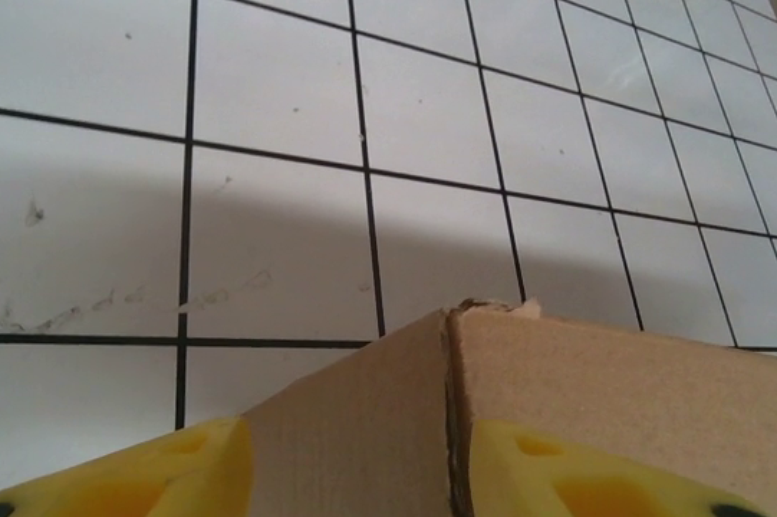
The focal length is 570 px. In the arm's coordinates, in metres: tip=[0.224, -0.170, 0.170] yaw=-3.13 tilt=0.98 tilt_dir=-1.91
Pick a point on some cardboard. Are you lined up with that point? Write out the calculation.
Cardboard: at (359, 447)
Where the gripper would land if it went straight down: (170, 475)
Error right in the image: about 0.021 m
Error up in the image: about 0.003 m
Image right, in the arm's axes = (cos(yaw), sin(yaw)) = (cos(-3.13), sin(-3.13)) = (-1.000, -0.012)
Image up, in the arm's axes = (-sin(yaw), cos(yaw)) = (0.012, -1.000)
Move = error right * image right + error up * image up = 0.021 * (-1.000, -0.012) + 0.003 * (0.012, -1.000) = (-0.021, -0.003) m
Target = tip + move = (0.224, -0.170) + (-0.021, -0.003) = (0.203, -0.173) m
Length of the move = sqrt((-0.021)^2 + (-0.003)^2) = 0.021 m
Lined up (within 0.02 m)? 0.021 >= 0.02, so no
